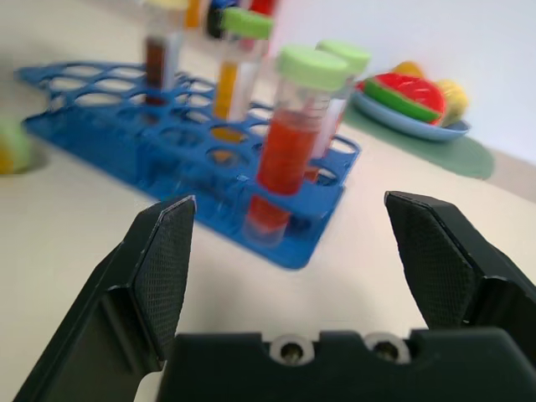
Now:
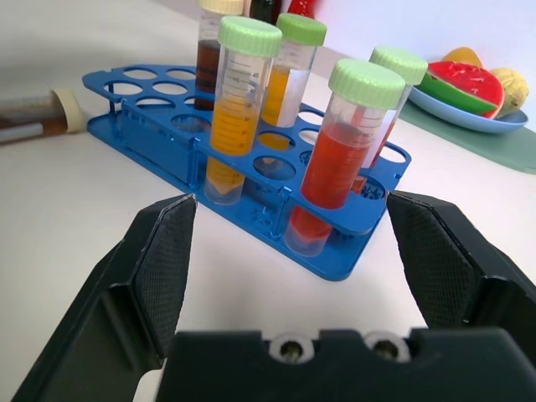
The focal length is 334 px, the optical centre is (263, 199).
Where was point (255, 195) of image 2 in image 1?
[209, 189]
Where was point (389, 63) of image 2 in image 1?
[334, 52]
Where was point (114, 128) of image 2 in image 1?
[54, 127]
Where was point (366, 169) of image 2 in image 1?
[319, 160]
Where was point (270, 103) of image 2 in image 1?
[220, 99]
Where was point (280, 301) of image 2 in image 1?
[238, 294]
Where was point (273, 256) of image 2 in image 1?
[229, 251]
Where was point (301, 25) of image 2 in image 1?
[247, 19]
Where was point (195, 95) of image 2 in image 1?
[143, 90]
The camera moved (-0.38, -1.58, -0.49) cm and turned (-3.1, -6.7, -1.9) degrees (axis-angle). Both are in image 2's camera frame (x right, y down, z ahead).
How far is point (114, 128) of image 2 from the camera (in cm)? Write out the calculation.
Match in image 1: (54, 127)
Lens distortion: small
With the camera's turn undone = (54, 127) rotated by (3.1, 6.7, 1.9) degrees = (105, 107)
Shift in y = 107 - 128 = -21 px
Pixels from centre = 107 - 199 = -92 px
Depth = (focal length * move down - pixels from centre * move ahead) / shift = (334 * (-1.58) - (-92) * (-0.49)) / (-21) = (-527.72 - 45.08) / (-21) = -572.8 / (-21) = 27.3 cm
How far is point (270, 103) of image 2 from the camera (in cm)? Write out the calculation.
Match in image 1: (220, 99)
Lens distortion: small
With the camera's turn undone = (220, 99) rotated by (3.1, 6.7, 1.9) degrees = (263, 79)
Shift in y = 79 - 103 = -24 px
Pixels from centre = 79 - 199 = -120 px
Depth = (focal length * move down - pixels from centre * move ahead) / shift = (334 * (-1.58) - (-120) * (-0.49)) / (-24) = (-527.72 - 58.8) / (-24) = -586.52 / (-24) = 24.4 cm
